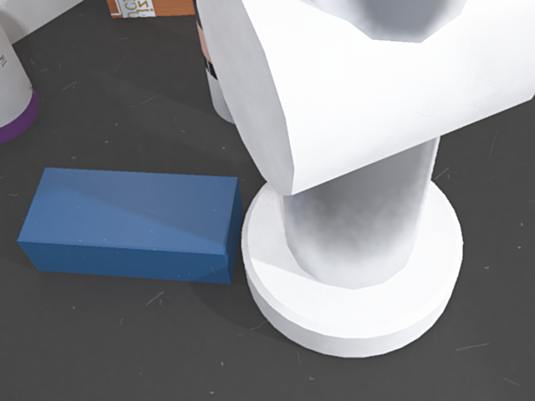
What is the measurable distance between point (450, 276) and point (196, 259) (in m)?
0.144

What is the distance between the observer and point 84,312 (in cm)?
40.0

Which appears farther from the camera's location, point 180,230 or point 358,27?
point 180,230

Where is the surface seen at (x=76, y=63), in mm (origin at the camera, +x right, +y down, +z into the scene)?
(-154, -111, 529)

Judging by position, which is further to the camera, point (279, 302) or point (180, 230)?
point (180, 230)

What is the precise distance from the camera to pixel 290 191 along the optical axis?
24.2cm

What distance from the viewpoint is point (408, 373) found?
0.364m

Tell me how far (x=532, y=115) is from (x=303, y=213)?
0.235 m

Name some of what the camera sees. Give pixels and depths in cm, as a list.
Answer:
- block [135, 225]: 38.8 cm

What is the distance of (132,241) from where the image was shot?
1.251ft

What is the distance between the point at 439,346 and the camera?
372mm

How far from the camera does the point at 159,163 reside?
0.463 metres

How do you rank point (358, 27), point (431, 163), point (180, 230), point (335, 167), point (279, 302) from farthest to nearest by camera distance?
point (180, 230) > point (279, 302) > point (431, 163) > point (335, 167) > point (358, 27)

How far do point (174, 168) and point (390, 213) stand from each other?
20.2 centimetres

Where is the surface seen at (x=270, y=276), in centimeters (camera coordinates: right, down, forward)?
(0.2, 4.2, 36.6)

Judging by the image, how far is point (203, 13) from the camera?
10.60 inches

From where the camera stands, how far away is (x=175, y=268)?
394 mm

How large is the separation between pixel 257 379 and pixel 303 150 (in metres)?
0.191
